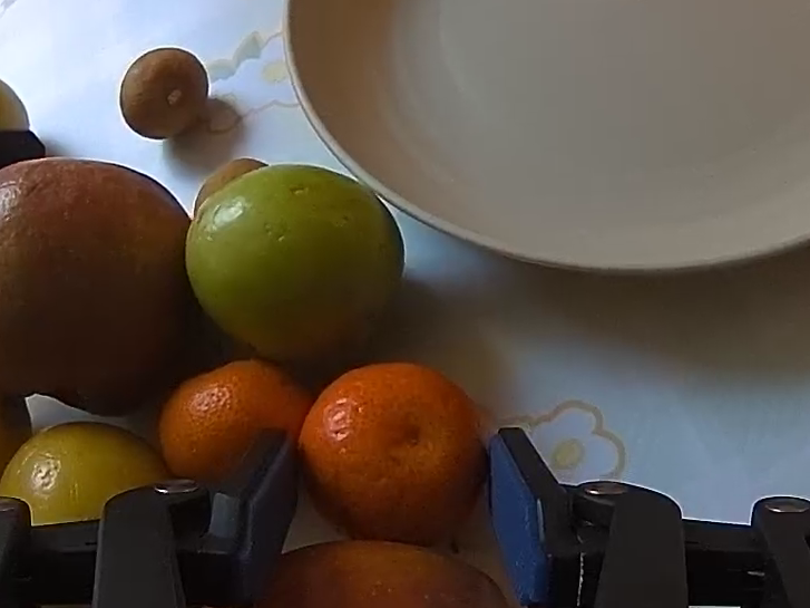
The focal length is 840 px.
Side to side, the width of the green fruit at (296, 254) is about 4.5 cm.
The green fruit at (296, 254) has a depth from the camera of 17.1 cm.
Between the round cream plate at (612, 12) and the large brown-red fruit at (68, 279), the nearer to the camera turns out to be the large brown-red fruit.
